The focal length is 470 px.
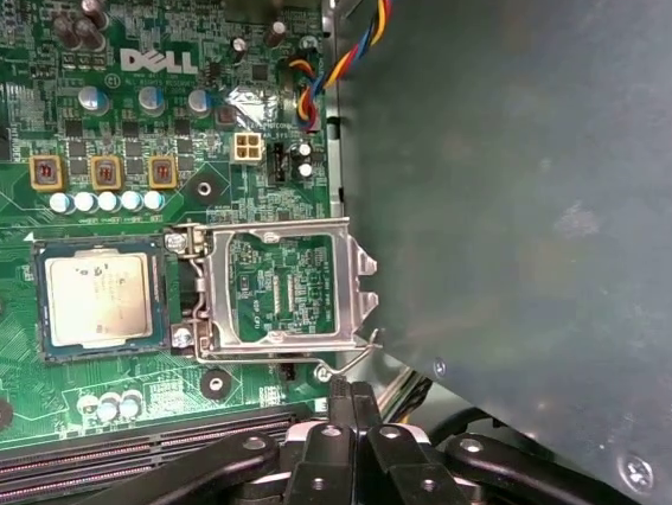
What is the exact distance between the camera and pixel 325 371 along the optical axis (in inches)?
7.68

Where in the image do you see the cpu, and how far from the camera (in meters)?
[98, 300], 0.161 meters

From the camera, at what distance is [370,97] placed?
0.556ft

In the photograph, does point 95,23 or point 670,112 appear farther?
point 95,23

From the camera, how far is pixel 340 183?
201 mm

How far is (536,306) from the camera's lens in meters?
0.10

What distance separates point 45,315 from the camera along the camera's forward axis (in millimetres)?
157

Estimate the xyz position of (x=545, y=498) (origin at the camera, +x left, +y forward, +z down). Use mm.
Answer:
(-44, 98, 51)

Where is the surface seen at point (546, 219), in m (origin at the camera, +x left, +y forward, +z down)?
(-0.042, 0.094, -0.006)

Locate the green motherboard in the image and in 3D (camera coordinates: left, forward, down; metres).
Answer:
[21, 101], at (0.106, 0.155, -0.051)

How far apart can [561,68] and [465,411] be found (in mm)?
184

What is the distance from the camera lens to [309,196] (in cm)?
19.0

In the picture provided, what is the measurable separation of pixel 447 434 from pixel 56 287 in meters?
0.18

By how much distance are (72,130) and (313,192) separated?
0.294 feet

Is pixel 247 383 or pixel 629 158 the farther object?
pixel 247 383

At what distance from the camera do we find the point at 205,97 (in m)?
0.17

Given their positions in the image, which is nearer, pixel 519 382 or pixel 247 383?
pixel 519 382

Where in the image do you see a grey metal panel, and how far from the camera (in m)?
(519, 196), 0.101 m

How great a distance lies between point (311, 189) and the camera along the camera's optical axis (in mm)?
190

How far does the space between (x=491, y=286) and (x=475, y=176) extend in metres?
0.03
